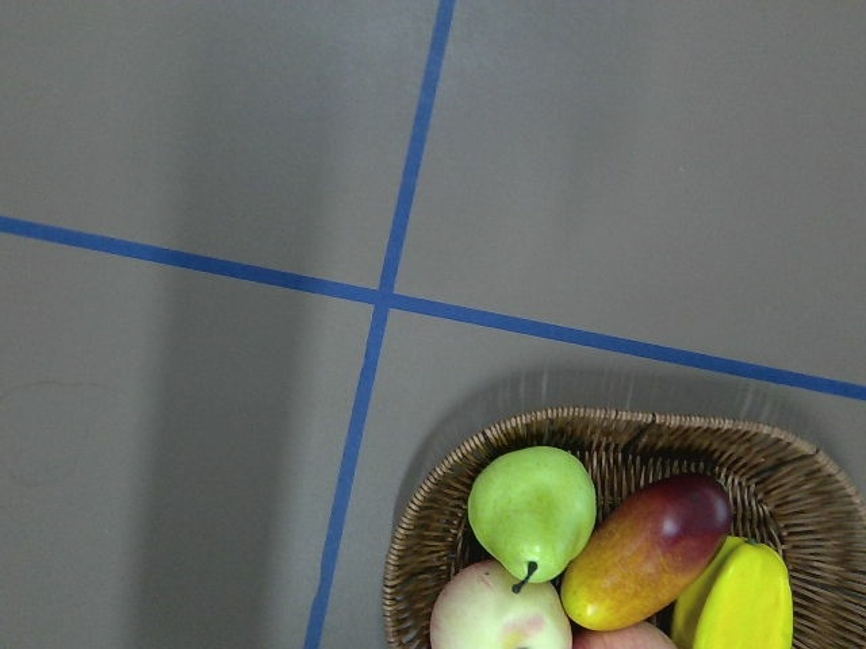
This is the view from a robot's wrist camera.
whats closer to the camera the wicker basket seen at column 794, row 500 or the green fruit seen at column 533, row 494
The green fruit.

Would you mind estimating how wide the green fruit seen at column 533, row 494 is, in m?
About 0.072 m.

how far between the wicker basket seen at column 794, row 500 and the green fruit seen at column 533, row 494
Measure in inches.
About 7.6 in.

